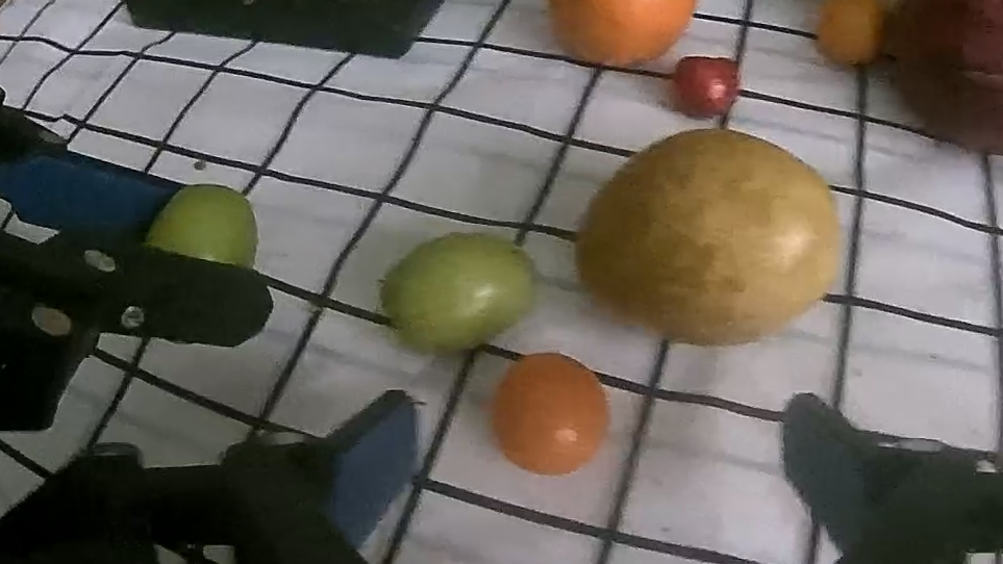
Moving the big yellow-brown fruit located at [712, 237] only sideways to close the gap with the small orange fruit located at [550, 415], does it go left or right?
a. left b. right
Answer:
a.
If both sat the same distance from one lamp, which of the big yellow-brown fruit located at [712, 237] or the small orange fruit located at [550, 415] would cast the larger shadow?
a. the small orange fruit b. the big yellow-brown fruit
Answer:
b.
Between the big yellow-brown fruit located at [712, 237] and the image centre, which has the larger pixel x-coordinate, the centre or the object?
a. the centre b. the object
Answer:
b.
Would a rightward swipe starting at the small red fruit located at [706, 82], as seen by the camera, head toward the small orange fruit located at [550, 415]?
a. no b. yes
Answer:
a.
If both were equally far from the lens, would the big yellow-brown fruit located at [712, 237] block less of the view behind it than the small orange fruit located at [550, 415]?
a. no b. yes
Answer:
a.
